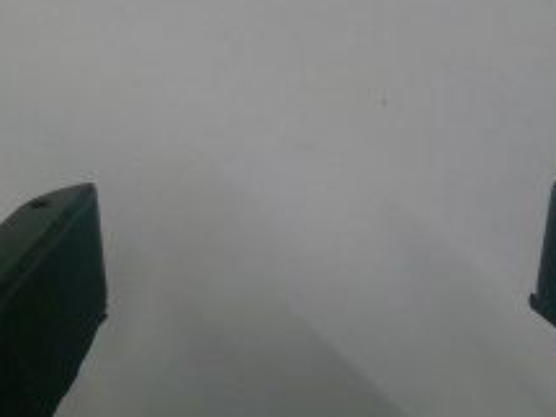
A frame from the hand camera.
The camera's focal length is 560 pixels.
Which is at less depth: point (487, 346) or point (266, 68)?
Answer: Point (487, 346) sits closer.
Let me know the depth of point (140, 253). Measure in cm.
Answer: Roughly 13 cm.
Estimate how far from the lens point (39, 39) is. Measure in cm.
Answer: Roughly 15 cm.
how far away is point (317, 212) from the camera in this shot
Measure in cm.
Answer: That's 15 cm.
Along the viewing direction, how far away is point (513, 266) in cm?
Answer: The camera is 16 cm from point (513, 266).
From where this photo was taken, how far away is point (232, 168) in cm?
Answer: Looks like 15 cm.
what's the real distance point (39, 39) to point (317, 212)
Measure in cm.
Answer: Approximately 9 cm.
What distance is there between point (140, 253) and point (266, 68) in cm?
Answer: Around 7 cm, point to point.
